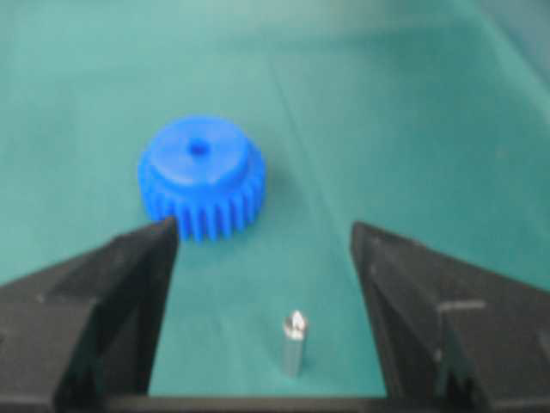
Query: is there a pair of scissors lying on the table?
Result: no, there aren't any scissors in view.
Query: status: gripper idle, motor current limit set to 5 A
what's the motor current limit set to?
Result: 5 A
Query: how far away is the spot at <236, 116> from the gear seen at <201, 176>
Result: 114 mm
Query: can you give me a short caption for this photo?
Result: a blue gear and a small silvery peg sit on a green surface in front of a dark gripper.
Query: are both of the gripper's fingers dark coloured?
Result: yes, both are dark
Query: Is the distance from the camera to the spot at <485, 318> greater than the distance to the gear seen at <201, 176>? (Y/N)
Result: N
